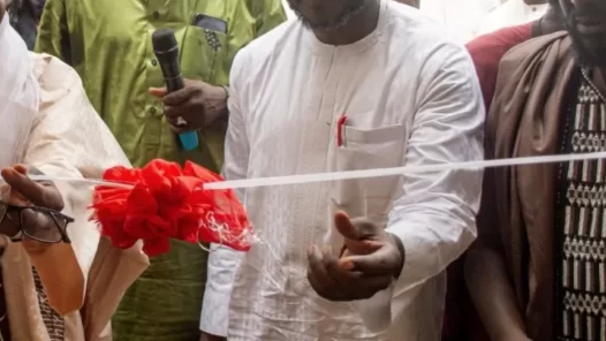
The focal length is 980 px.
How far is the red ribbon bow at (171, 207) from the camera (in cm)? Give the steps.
Edges: (92, 216), (243, 207)
Actual size ≈ 33.9 cm
Size in the image = √((243 - 92)² + (216 - 207)²) = 151 px
Distance from the camera = focal length × actual size / size in the image = 980 × 33.9 / 151 = 220.0 cm
